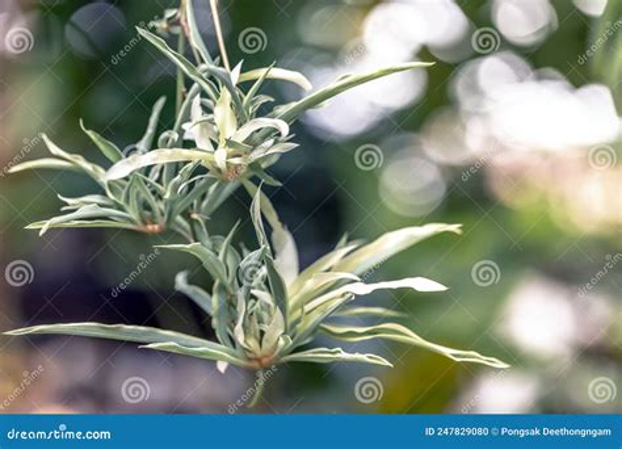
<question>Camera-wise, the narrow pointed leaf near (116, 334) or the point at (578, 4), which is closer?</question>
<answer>The narrow pointed leaf near (116, 334).</answer>
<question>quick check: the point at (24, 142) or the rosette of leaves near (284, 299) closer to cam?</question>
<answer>The rosette of leaves near (284, 299).</answer>
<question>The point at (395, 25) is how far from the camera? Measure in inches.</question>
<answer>About 23.5 inches.</answer>
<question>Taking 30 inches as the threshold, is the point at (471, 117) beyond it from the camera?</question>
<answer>No.</answer>
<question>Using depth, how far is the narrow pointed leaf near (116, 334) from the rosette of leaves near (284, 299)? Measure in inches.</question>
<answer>About 2.3 inches.</answer>
